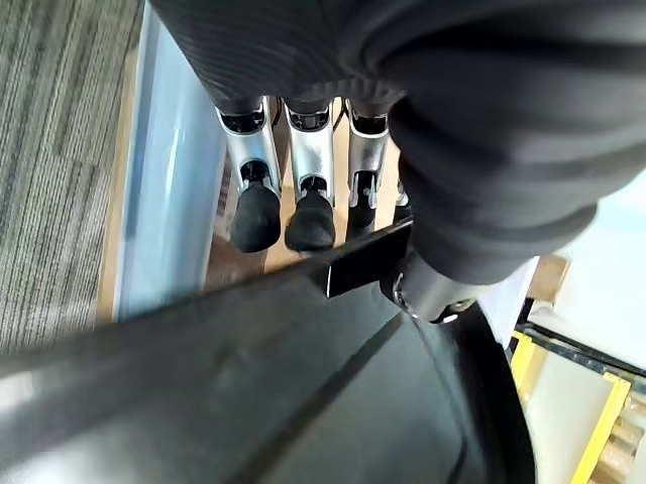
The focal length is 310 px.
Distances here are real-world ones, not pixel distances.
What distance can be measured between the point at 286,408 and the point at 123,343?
0.077 m

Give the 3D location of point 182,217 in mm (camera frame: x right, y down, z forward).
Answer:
(-71, -21, 152)

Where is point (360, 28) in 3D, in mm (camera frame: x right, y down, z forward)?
(6, -45, 62)

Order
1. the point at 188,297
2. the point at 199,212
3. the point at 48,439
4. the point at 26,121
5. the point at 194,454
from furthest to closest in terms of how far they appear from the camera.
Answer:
the point at 26,121
the point at 199,212
the point at 194,454
the point at 188,297
the point at 48,439

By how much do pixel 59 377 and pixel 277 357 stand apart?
0.076m

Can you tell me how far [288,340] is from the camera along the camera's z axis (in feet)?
0.422

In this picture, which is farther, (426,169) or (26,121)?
(26,121)

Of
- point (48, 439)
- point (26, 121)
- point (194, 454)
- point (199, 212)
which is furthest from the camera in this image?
point (26, 121)

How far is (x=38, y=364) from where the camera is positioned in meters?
0.061

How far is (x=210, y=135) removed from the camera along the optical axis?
0.146 metres

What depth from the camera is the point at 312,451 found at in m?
0.128

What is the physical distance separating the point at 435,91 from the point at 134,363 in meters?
0.085

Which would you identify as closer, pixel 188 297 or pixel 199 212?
pixel 188 297

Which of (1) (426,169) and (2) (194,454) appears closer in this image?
(1) (426,169)

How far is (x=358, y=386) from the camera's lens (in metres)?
0.142

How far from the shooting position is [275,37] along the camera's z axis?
0.069 metres

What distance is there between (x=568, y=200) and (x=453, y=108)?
0.101 ft

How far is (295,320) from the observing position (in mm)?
127

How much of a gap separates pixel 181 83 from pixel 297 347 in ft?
0.401

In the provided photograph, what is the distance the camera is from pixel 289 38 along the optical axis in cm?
6.8

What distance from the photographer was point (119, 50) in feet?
1.538

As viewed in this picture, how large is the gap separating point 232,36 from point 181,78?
80 mm

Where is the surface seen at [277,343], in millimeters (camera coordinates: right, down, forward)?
(-22, 34, 128)
